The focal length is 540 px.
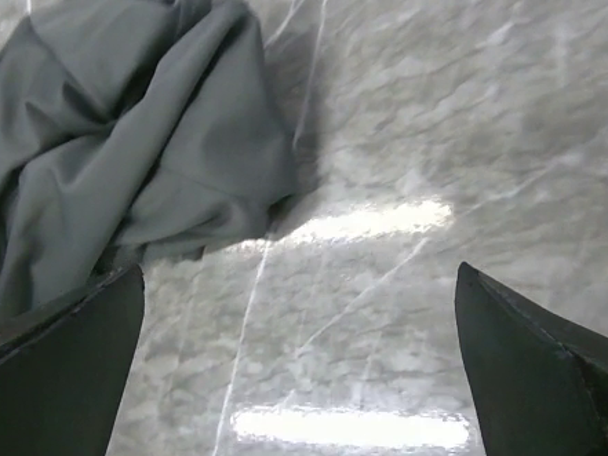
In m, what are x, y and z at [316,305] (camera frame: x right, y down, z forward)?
(0.006, 0.040, 0.282)

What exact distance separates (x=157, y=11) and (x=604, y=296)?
0.258 metres

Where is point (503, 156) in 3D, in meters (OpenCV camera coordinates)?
(0.090, -0.032, 0.240)

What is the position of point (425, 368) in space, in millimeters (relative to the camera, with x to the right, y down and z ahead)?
(56, 65, 253)

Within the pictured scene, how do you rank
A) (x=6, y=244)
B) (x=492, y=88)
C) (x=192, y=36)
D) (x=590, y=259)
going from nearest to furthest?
(x=590, y=259)
(x=492, y=88)
(x=192, y=36)
(x=6, y=244)

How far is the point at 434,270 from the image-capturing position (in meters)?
0.253

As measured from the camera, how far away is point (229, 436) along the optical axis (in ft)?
0.994

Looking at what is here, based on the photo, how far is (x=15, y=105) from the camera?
1.042ft

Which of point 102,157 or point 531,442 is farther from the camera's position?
point 102,157

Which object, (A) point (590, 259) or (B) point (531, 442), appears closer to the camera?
(B) point (531, 442)

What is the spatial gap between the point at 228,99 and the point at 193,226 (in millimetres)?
68

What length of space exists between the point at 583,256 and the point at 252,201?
0.496 ft

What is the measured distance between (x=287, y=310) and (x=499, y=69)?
15.9 cm

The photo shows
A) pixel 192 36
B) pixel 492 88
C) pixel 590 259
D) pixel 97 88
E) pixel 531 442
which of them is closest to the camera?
pixel 531 442

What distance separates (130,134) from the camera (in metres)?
0.281

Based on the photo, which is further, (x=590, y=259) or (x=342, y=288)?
(x=342, y=288)

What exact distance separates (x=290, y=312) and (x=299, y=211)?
5.3 centimetres

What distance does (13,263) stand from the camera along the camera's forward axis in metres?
0.328

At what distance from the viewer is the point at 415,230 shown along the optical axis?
0.847 ft

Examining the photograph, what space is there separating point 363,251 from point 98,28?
19.0cm

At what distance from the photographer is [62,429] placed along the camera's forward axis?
0.345ft

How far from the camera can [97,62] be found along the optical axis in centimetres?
29.5

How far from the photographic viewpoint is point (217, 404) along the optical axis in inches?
12.14
